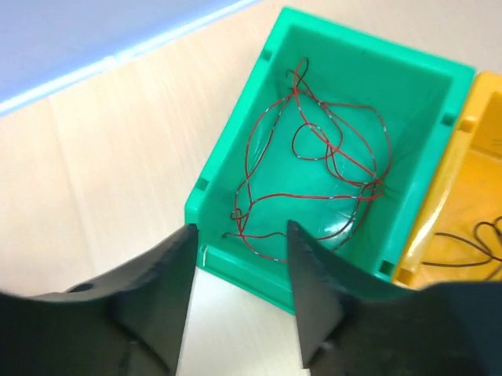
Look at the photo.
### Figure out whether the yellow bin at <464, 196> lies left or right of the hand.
Right

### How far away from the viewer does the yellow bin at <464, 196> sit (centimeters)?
23.2 cm

